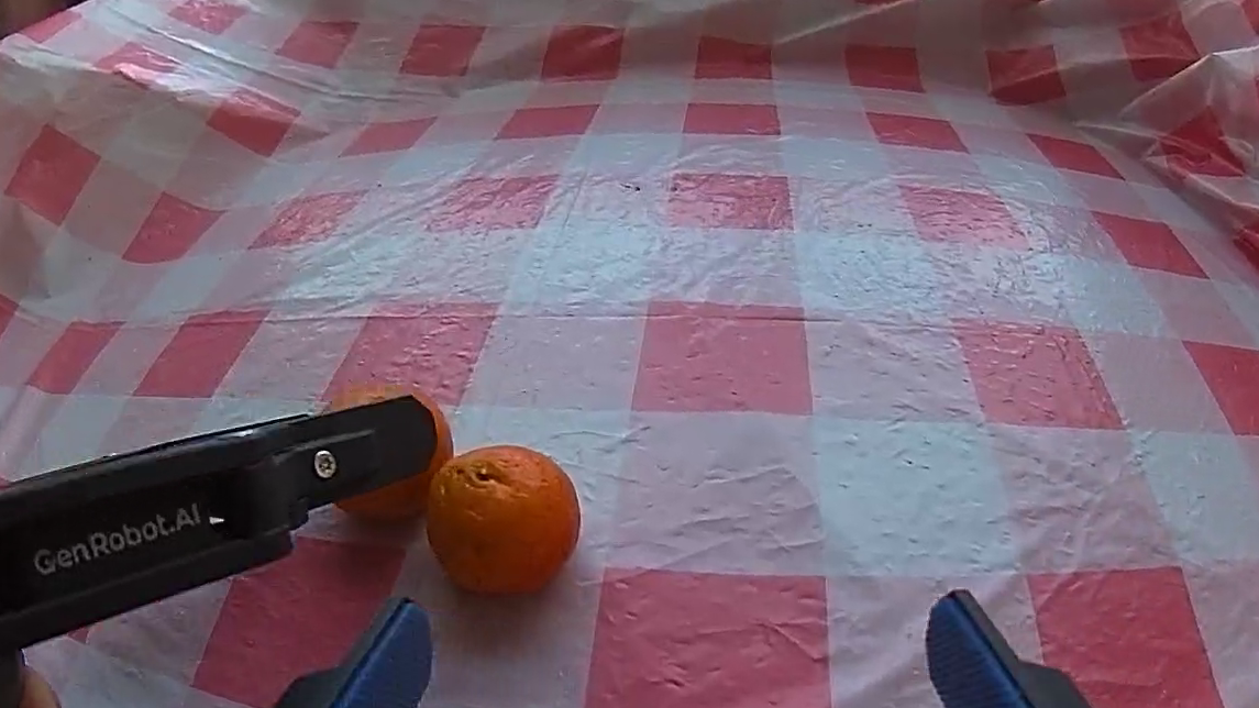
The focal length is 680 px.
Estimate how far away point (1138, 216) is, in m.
0.311
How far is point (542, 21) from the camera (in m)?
0.452
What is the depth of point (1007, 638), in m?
0.152
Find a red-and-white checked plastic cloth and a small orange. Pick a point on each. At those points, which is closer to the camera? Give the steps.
Red-and-white checked plastic cloth: pixel (894, 242), depth: about 27.8 cm
Small orange: pixel (504, 515), depth: about 14.9 cm
Compare the depths: 14.9 < 27.8
Closer to the camera: small orange
